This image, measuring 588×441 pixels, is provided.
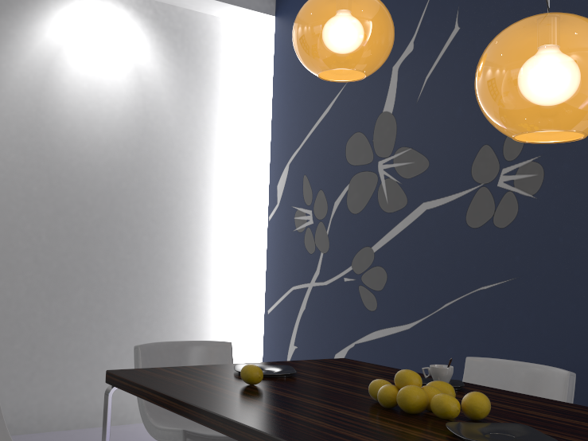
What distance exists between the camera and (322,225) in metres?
4.98

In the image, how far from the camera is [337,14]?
231 cm

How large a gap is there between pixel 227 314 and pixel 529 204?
2.81 metres

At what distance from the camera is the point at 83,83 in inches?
198

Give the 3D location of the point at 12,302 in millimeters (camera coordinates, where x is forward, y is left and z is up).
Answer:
(4696, 1894, -554)

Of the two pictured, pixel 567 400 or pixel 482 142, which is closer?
pixel 567 400

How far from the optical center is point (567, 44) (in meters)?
1.63

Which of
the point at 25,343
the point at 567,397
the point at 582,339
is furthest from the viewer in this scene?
the point at 25,343

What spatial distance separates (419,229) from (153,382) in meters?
2.28

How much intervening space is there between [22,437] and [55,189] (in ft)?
5.47

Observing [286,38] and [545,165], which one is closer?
[545,165]

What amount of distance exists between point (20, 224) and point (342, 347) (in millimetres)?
2329

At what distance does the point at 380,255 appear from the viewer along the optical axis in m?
4.48

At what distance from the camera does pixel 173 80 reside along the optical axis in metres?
5.45

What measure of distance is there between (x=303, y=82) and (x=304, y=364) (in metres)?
2.86

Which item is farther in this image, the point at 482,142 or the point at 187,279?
the point at 187,279

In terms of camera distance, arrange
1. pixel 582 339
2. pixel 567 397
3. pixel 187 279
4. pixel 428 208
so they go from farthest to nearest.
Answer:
pixel 187 279 > pixel 428 208 > pixel 582 339 > pixel 567 397

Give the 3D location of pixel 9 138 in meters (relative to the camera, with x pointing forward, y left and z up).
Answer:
(4.71, 1.94, 0.56)

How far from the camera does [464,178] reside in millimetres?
3972

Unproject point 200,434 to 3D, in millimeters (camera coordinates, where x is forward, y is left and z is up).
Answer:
(2864, 379, -860)

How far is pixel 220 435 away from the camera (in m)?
2.94

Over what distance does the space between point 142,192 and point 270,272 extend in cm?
116

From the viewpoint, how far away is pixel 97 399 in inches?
198
